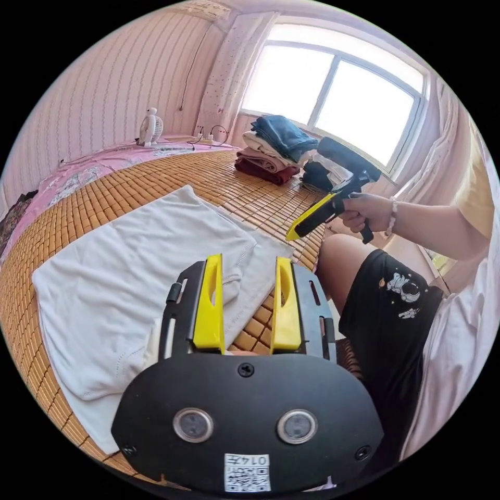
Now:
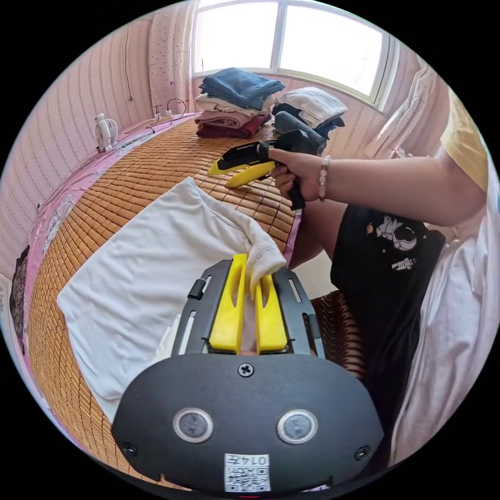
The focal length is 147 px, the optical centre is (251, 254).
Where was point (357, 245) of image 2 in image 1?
[369, 296]
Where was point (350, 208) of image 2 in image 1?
[365, 264]
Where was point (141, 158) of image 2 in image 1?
[178, 167]
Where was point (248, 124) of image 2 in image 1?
[282, 172]
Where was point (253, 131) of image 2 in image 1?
[284, 179]
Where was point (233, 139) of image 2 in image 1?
[266, 182]
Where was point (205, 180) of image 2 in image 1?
[238, 208]
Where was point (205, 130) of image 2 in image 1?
[243, 165]
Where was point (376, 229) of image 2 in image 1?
[387, 283]
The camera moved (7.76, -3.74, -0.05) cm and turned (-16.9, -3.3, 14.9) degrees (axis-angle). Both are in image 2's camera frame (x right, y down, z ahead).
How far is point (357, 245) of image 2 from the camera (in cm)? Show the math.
Same point in image 1: (369, 296)
Lens distortion: too large to triangulate
Estimated depth ≈ 25.7 cm
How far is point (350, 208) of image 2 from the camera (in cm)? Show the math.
Same point in image 1: (365, 264)
Lens distortion: too large to triangulate
Estimated depth ≈ 28.4 cm
